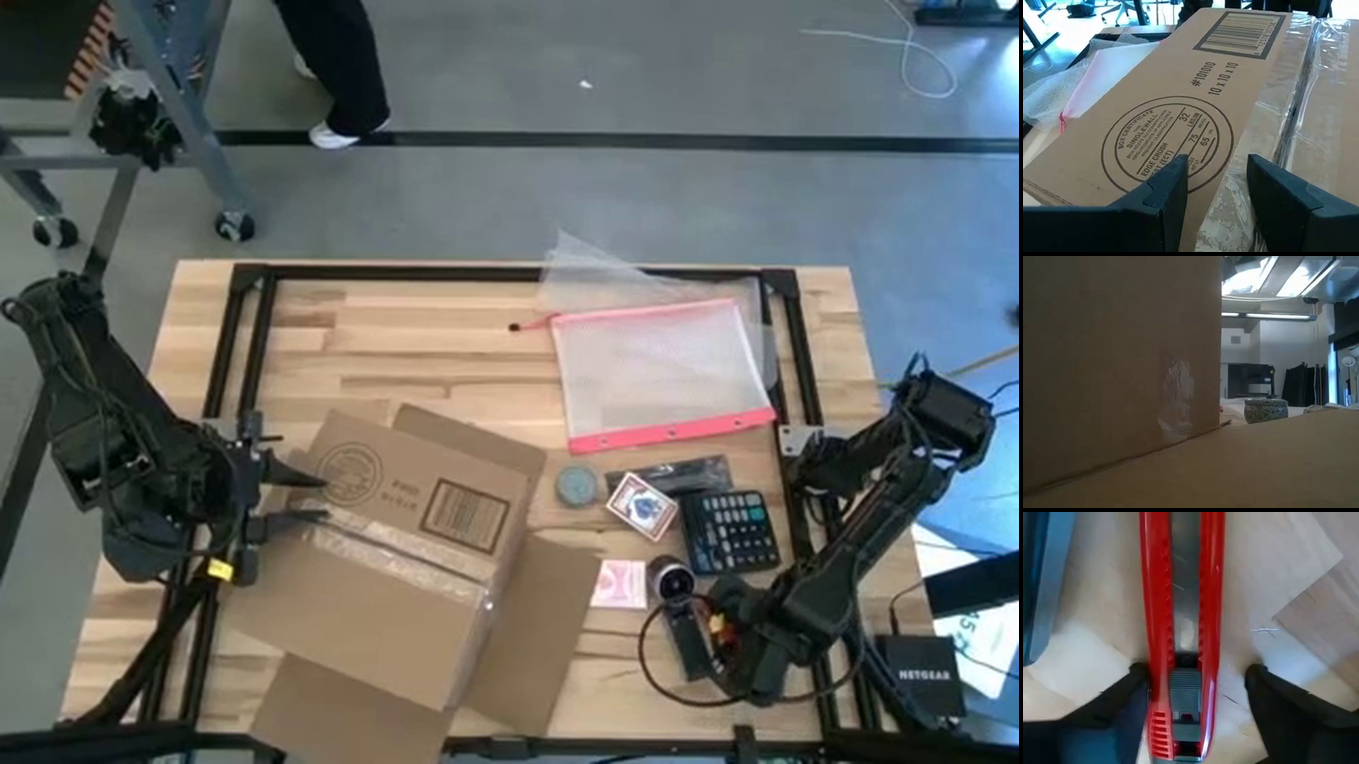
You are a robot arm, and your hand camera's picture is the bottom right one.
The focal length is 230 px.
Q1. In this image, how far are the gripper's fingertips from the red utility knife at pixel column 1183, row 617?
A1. 3.7 cm

